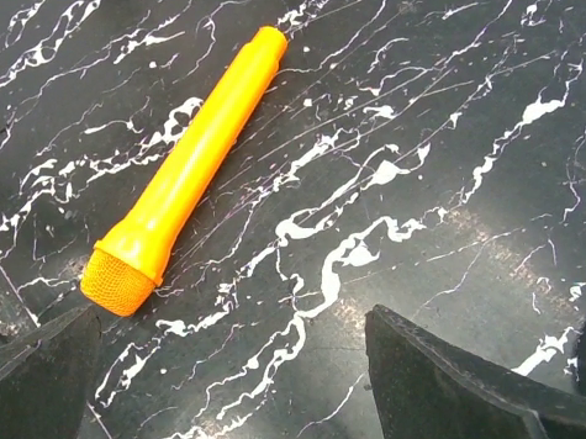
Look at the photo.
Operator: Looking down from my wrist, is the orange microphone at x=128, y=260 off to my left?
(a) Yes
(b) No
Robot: a
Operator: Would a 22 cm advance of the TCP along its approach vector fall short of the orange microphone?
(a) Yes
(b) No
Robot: b
